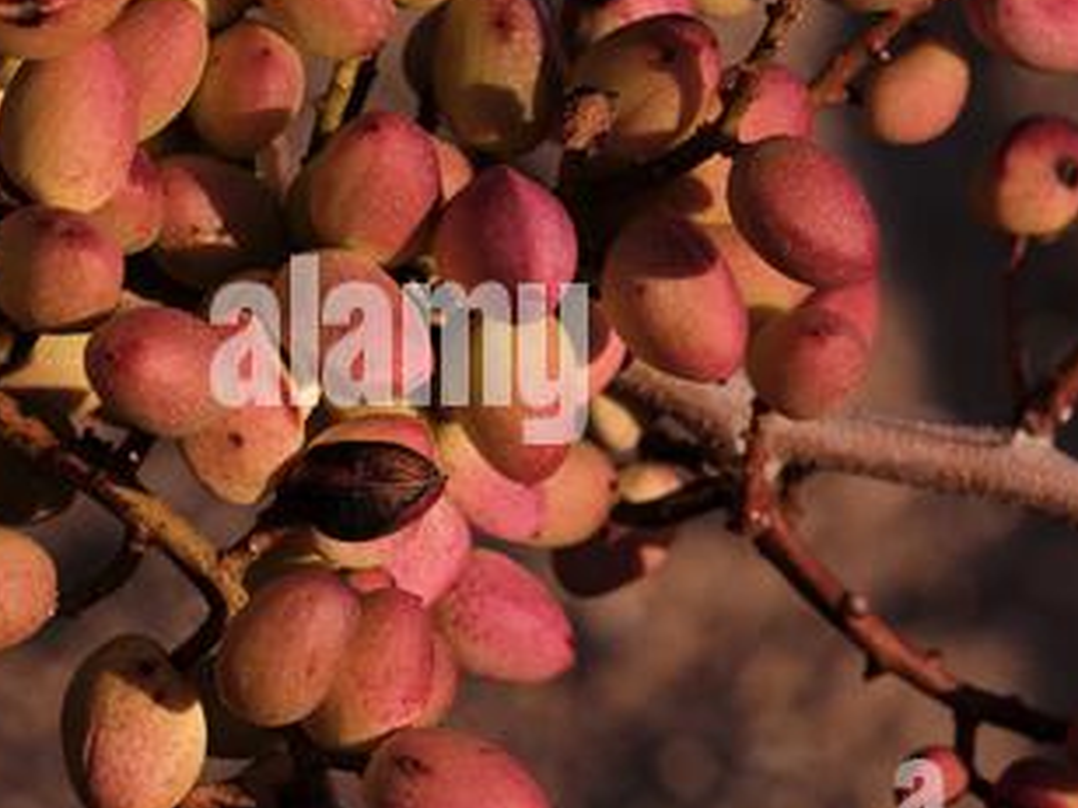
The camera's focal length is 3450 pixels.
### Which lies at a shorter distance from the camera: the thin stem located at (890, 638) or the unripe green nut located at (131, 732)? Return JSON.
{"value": "unripe green nut"}

